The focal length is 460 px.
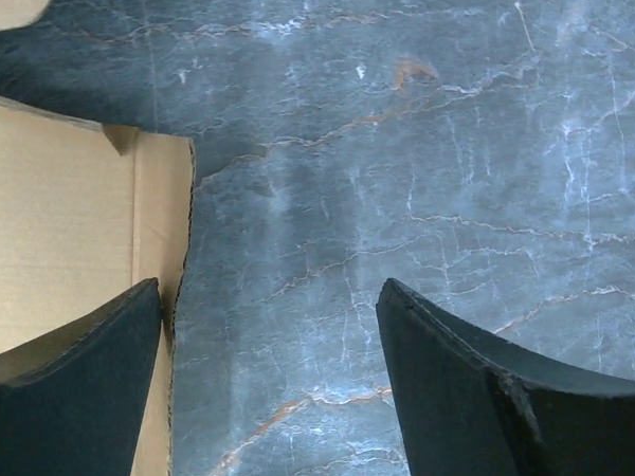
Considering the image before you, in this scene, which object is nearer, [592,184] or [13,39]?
[13,39]

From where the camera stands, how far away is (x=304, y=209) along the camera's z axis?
19.9 centimetres

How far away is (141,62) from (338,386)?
16.7cm

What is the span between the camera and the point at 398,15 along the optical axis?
0.623 feet

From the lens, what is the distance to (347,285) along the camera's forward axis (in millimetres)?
211

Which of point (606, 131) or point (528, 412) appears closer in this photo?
point (528, 412)

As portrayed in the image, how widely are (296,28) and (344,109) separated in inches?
1.48

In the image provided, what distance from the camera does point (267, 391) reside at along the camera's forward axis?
214mm

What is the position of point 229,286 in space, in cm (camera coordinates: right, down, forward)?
(-3.9, 2.1, 19.9)

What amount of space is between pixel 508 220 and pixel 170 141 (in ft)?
0.513

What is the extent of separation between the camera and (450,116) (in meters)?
0.204

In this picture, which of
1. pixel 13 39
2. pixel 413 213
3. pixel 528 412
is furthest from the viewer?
pixel 413 213

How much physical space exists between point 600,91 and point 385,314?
158mm

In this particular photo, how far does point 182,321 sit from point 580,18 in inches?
8.57

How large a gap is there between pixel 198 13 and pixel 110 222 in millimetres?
90

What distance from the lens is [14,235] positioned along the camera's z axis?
0.174 metres

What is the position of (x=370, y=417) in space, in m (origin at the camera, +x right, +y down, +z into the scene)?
(0.026, 0.089, 0.229)

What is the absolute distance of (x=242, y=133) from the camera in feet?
0.610

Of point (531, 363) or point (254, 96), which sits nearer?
point (531, 363)

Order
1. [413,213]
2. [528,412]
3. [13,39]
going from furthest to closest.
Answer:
[413,213], [13,39], [528,412]

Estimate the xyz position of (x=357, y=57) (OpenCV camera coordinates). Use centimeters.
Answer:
(1.6, -7.4, 19.0)

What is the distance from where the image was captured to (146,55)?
0.171 meters

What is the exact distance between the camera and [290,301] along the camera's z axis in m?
0.207
